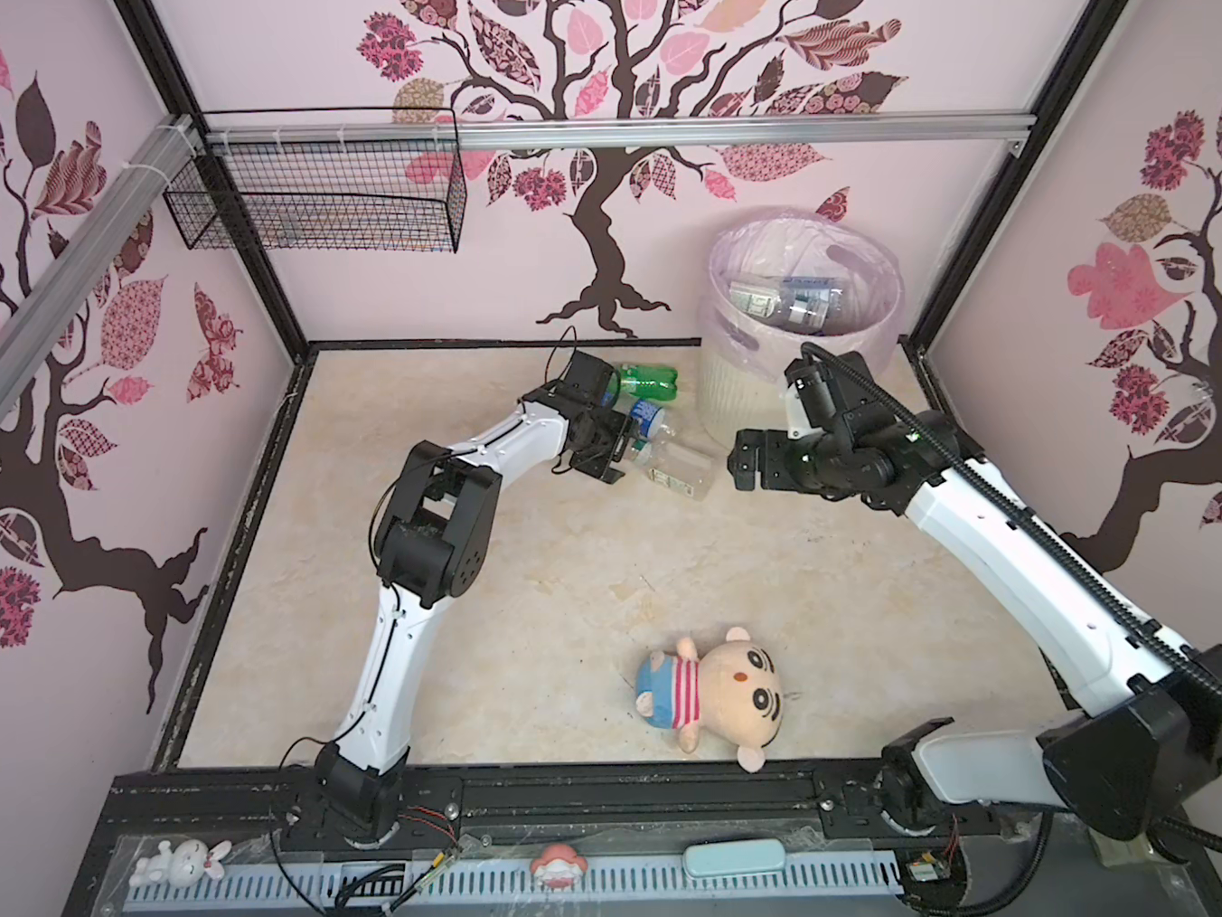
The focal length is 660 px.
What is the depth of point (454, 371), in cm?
121.4
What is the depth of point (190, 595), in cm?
93.0
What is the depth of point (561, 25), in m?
0.844
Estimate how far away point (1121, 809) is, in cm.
42.0
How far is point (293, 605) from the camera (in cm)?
91.3
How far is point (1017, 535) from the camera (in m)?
0.475
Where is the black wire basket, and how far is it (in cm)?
(307, 174), 95.1 cm
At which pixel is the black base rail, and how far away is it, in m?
(591, 839), 0.736 m
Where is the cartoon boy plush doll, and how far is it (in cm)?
(730, 694), 76.3 cm
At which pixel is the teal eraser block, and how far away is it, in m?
(764, 853), 0.693 m
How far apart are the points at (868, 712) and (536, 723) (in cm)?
41.6
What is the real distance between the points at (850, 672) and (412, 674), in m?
0.563
